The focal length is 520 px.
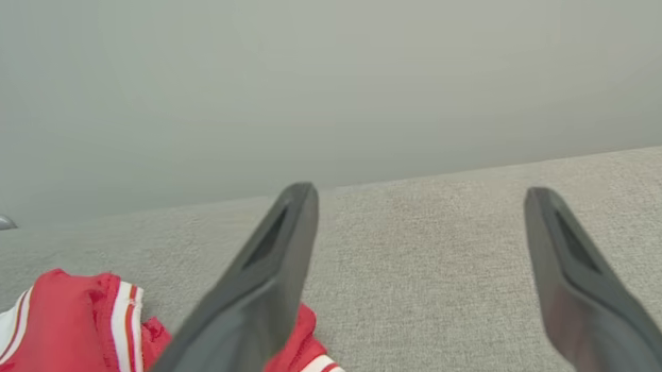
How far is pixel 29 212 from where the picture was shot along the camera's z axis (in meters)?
0.805

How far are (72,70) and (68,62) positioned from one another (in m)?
0.011

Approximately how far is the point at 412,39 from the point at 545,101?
0.156m

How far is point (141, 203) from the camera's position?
29.23 inches

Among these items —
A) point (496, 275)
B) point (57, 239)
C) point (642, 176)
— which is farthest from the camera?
point (57, 239)

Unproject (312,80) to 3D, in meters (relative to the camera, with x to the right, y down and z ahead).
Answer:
(-0.020, -0.118, 0.582)

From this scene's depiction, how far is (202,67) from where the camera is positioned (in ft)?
1.993

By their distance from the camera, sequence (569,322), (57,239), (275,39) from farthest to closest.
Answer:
(275,39) > (57,239) > (569,322)

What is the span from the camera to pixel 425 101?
1.841 feet

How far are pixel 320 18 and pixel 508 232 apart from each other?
0.323 m

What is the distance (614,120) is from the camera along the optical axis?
0.520 m

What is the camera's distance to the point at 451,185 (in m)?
0.391

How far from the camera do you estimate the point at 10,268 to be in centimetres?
43.1

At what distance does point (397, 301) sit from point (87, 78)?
20.73 inches

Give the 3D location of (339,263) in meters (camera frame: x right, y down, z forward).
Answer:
(0.006, 0.047, 0.330)

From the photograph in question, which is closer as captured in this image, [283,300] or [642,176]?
[283,300]

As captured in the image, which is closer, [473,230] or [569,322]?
[569,322]

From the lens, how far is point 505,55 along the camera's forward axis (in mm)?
513

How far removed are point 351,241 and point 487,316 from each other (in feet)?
0.365

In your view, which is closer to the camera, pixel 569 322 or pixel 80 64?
pixel 569 322

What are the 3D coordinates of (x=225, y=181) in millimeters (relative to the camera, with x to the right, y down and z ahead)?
(-131, -7, 688)

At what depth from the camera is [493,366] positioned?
0.241 m

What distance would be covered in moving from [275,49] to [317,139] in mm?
114
